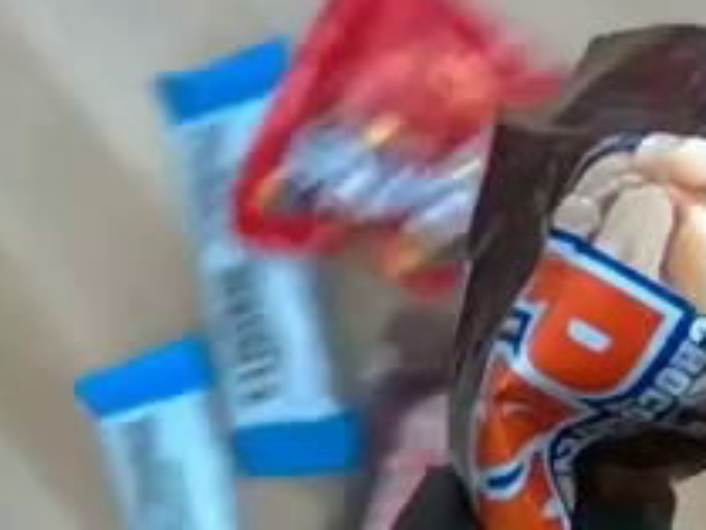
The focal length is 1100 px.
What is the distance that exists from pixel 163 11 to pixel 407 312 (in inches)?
3.81

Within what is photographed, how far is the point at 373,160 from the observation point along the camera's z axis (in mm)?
217

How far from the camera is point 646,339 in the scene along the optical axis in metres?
0.085

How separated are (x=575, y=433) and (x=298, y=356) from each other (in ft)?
0.503

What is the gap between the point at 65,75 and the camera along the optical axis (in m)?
0.278

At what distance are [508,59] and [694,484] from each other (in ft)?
0.310

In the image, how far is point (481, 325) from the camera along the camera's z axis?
0.095m

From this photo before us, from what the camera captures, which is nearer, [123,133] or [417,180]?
[417,180]

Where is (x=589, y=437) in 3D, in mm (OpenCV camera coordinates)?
(20, 14, 89)

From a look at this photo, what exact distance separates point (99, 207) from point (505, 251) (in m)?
0.196

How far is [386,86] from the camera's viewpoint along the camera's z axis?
22.5cm

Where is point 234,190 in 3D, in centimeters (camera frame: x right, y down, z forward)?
(-2.4, -1.5, 23.6)

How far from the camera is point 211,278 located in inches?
9.76

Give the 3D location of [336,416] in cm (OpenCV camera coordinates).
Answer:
(-0.3, 3.3, 23.8)

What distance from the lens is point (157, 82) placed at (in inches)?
10.51

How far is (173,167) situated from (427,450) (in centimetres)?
9.6

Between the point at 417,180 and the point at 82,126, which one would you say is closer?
the point at 417,180

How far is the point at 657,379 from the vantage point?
0.086m

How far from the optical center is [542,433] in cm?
8.9
